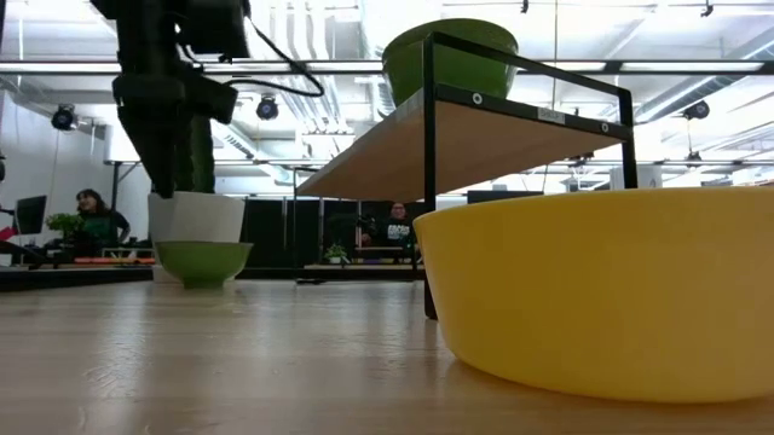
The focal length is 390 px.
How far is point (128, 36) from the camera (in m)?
0.404
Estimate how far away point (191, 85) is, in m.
0.422
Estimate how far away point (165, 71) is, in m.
0.353
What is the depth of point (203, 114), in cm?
47.0
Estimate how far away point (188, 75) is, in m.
0.426
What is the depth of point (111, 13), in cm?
42.7
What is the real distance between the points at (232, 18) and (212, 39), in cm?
3.2
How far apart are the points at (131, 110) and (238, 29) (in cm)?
14.6
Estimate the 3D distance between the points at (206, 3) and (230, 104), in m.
0.107
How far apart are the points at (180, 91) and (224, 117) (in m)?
0.114
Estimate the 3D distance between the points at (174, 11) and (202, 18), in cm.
4.7
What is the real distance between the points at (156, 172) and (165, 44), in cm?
13.8
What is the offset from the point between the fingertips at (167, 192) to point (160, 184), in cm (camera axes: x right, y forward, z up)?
0.0, -1.4, 0.8
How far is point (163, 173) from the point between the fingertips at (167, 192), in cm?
2.4
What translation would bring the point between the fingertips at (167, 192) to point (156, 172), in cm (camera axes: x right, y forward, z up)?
-0.2, -1.8, 2.0
